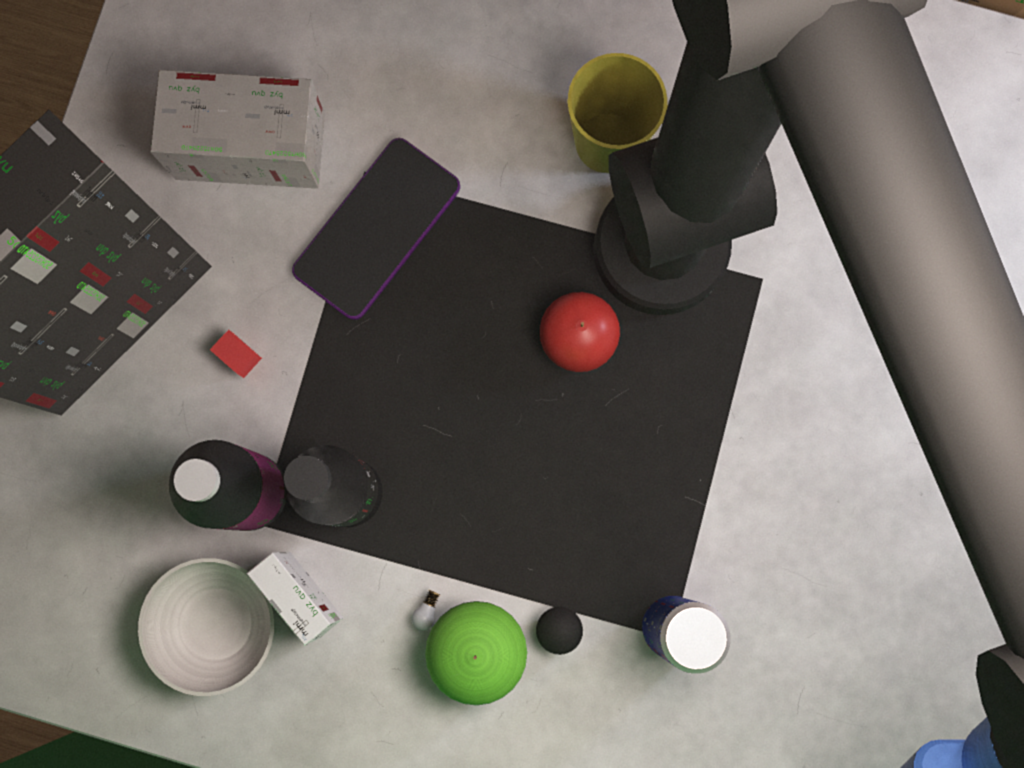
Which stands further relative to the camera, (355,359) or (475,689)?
(355,359)

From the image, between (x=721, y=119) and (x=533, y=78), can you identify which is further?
(x=533, y=78)

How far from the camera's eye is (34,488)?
1.079 m

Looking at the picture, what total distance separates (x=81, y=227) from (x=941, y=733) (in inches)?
31.48

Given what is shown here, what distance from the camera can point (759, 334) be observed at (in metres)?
1.101

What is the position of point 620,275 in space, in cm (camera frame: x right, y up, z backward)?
(9.3, 9.3, -107.1)

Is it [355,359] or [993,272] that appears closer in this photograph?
[993,272]

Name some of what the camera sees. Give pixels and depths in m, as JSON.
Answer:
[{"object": "block", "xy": [236, 354], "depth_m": 1.071}, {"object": "phone", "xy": [376, 228], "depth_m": 1.102}]

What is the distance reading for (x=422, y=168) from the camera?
3.641ft

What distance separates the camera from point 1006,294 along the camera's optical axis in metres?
0.596

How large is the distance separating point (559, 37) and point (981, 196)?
407 millimetres

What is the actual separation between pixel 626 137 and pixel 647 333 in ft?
0.587

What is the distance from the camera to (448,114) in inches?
44.32

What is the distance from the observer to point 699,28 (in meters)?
0.592

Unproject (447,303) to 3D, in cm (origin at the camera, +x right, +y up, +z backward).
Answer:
(-5.7, 7.1, -110.2)

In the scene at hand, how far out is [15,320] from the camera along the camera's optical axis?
0.877 metres

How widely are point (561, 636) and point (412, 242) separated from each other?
1.198 ft

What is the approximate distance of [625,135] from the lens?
3.674ft
